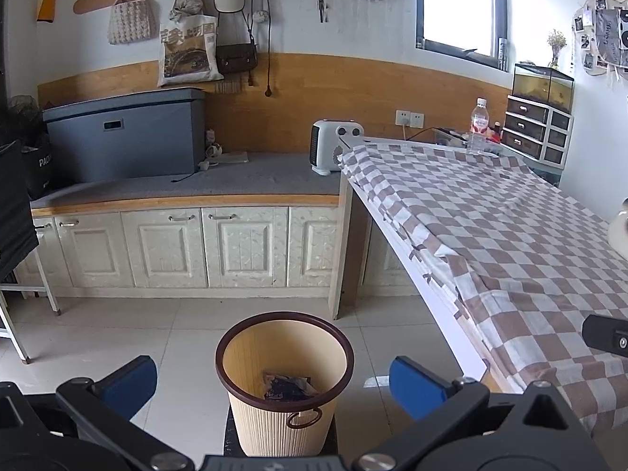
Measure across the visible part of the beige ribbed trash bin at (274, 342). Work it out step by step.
Physical size ≈ 20.3 cm
Opposite edges: (223, 384), (347, 384)
Apparent size = 347 - 223 = 124 px
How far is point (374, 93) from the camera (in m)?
1.628
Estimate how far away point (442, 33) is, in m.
1.483
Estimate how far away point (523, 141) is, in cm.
132.0
